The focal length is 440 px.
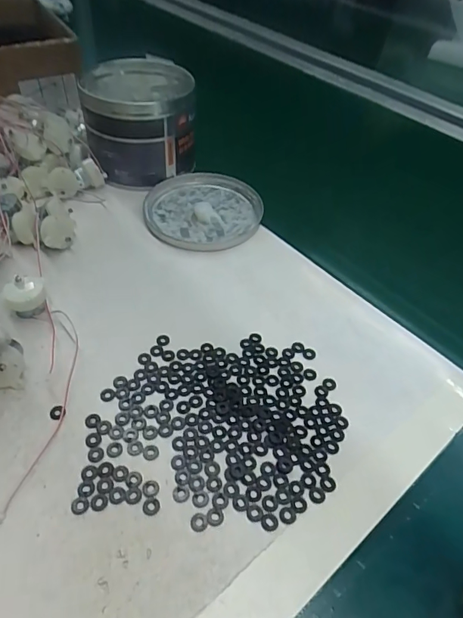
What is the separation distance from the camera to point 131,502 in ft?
0.923

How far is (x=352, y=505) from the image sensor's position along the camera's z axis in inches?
11.30

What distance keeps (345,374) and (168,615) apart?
205mm

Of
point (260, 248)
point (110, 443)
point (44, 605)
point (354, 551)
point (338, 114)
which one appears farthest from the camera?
point (338, 114)

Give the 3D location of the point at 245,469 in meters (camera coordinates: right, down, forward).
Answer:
(0.009, 0.108, 0.298)

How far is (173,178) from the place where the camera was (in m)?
0.517

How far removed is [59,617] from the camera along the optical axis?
0.237 meters

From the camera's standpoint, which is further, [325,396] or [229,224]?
[229,224]

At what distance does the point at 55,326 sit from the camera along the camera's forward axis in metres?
0.368

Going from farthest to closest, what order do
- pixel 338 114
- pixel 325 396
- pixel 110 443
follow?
1. pixel 338 114
2. pixel 325 396
3. pixel 110 443

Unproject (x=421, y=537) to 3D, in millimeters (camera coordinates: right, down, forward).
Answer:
(119, 143, 278)

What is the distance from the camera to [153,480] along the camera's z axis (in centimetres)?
29.0

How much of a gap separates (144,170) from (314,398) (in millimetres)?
316

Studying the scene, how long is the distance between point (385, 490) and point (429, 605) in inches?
2.53

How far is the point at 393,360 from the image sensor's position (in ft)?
1.215

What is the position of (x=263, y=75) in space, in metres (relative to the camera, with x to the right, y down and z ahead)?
(0.058, -0.433, 0.813)

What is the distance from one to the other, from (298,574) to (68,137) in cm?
47.6

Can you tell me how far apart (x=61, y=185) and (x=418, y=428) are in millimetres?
422

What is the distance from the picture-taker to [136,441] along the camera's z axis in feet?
1.010

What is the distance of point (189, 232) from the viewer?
0.469m

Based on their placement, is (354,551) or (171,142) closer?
(354,551)

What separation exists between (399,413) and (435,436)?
0.094 ft

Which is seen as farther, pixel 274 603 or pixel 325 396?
pixel 325 396
